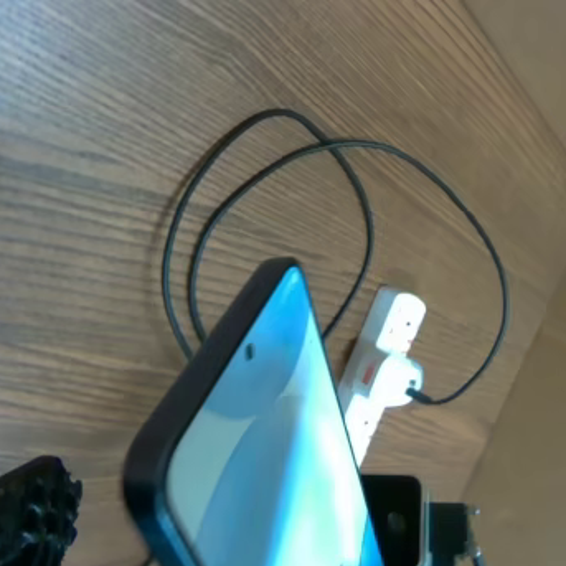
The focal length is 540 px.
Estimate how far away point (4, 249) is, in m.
0.288
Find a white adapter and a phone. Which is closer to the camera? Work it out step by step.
White adapter: pixel (380, 373), depth ≈ 48.2 cm
Phone: pixel (241, 477), depth ≈ 10.0 cm
Depths: 10.0 < 48.2
Answer: phone
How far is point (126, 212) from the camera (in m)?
0.327
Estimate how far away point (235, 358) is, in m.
0.101
